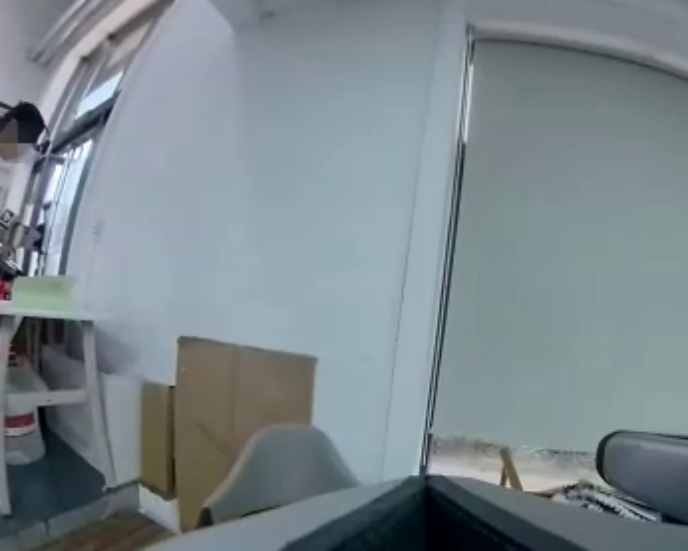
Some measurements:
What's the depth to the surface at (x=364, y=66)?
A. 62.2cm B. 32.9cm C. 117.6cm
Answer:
C
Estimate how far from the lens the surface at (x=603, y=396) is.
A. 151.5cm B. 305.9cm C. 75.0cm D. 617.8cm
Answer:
C
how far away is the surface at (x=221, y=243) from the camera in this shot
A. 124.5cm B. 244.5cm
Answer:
A
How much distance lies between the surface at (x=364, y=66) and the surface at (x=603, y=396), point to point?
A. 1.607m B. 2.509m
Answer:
A
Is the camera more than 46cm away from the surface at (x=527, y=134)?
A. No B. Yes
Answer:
B
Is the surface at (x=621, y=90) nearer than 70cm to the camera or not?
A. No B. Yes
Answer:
A
